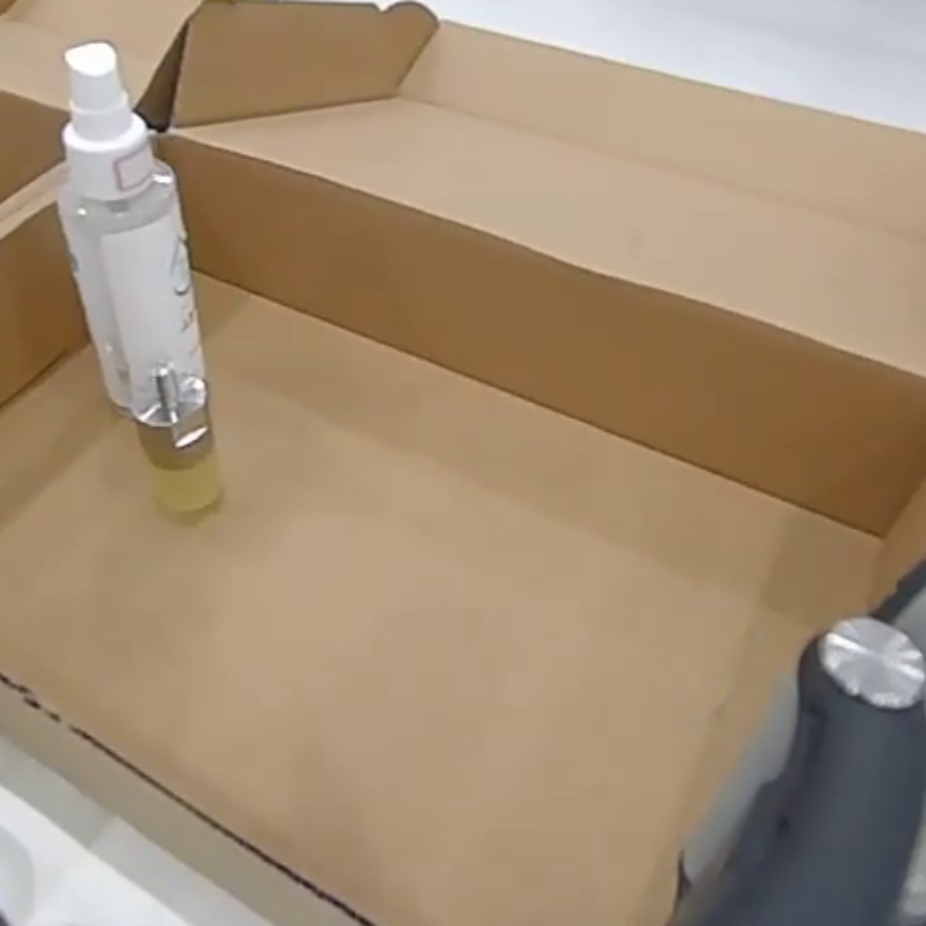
From the image, the width of the bottle at x=121, y=260 is estimated at 3.7 cm.
The estimated length of the bottle at x=121, y=260 is 11.6 cm.
Looking through the camera, the bottle at x=121, y=260 is about 31.7 cm away.
